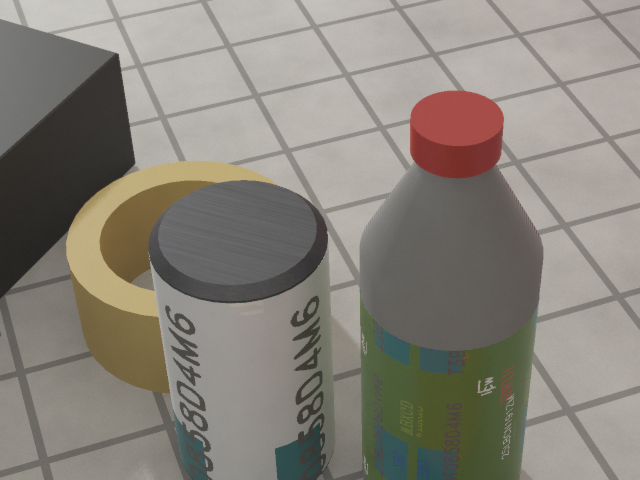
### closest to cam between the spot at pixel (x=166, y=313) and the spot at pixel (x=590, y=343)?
the spot at pixel (x=166, y=313)

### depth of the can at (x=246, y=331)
48.1cm

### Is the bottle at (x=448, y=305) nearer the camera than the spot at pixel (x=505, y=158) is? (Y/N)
Y

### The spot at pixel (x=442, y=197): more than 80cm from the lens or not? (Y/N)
N

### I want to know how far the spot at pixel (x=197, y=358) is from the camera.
49.6cm

